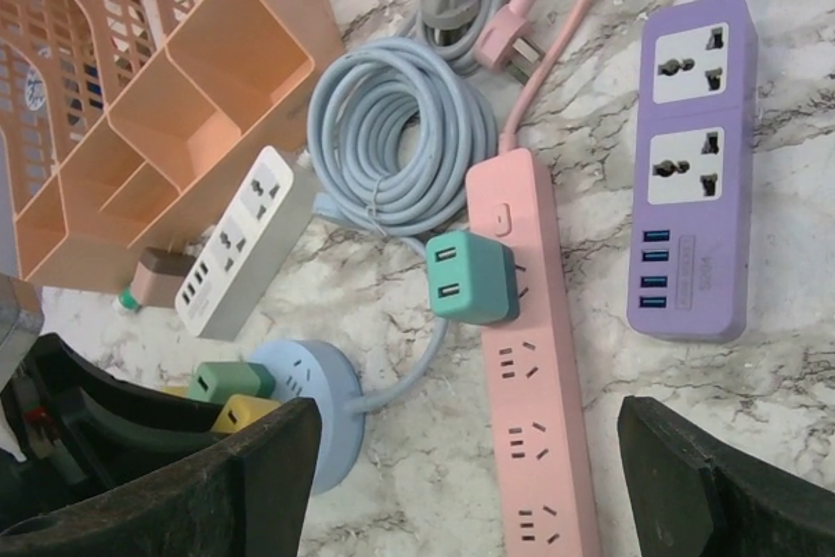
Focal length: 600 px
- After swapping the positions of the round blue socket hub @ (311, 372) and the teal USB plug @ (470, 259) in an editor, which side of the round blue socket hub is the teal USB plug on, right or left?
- Left.
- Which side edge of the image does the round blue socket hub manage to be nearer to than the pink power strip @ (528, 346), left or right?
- Left.
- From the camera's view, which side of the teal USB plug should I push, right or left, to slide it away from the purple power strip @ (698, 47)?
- Right.
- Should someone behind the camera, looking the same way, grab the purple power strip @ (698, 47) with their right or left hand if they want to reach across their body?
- Left.
